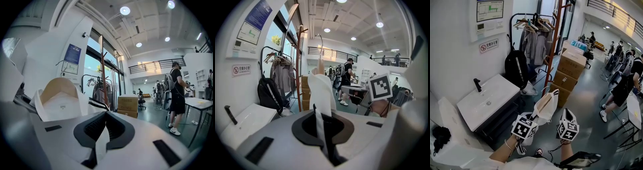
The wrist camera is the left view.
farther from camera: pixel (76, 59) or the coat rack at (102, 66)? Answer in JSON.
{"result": "pixel (76, 59)"}
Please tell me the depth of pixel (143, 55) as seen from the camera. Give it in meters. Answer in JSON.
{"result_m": 4.00}
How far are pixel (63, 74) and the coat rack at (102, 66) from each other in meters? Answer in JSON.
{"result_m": 0.66}
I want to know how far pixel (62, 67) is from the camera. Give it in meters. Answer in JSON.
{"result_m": 0.64}
